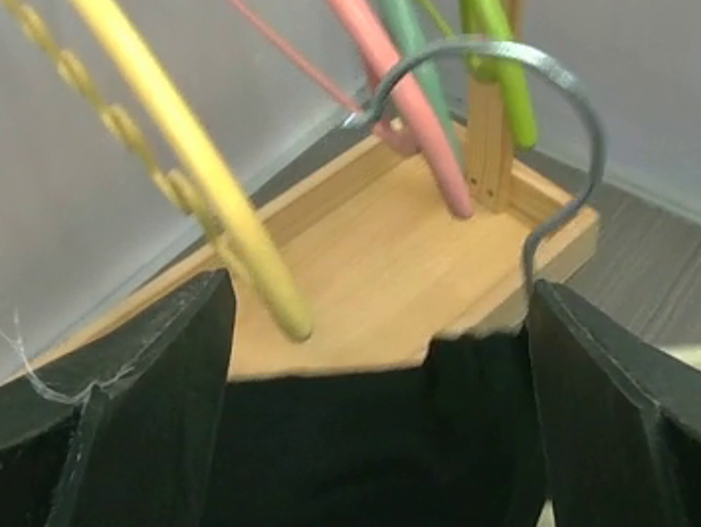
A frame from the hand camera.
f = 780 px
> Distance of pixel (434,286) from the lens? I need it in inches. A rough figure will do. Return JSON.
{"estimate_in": 28}
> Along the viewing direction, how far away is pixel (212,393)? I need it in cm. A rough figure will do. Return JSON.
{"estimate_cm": 14}
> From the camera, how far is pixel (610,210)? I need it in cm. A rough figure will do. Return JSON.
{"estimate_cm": 75}
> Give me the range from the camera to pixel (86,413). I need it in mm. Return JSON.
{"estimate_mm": 84}
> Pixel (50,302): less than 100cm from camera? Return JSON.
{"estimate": true}
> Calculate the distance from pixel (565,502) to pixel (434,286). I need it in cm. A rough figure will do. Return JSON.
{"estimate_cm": 60}
